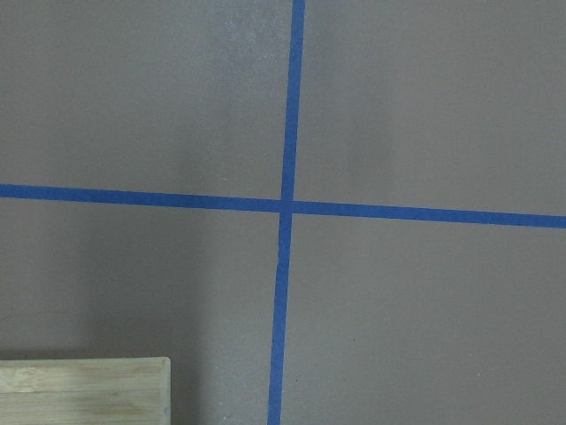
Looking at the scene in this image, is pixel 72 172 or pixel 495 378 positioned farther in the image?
pixel 495 378

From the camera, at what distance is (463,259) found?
1.117 ft

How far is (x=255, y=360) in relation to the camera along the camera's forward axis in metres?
0.325

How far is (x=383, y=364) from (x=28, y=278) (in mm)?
287

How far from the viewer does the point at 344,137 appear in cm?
33.4

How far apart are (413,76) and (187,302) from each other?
10.25 inches

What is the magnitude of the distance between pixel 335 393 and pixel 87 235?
232 millimetres

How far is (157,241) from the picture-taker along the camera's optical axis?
320mm

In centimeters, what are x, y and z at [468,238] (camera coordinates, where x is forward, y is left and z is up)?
(34.1, -15.5, -2.3)

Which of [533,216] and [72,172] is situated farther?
[533,216]

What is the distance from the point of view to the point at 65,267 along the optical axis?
313mm

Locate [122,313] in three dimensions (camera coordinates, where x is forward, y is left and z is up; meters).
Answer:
(0.316, 0.125, -0.080)

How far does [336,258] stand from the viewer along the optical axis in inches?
13.05

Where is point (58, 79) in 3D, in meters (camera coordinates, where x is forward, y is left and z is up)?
(0.315, 0.174, 0.102)

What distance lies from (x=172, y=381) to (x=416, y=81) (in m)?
0.312

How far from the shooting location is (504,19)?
0.347 m

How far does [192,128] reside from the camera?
12.73 inches

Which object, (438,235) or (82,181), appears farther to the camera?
(438,235)

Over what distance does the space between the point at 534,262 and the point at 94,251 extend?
0.361 m

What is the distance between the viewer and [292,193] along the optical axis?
329 mm

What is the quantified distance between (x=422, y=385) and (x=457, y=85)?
25.1 cm
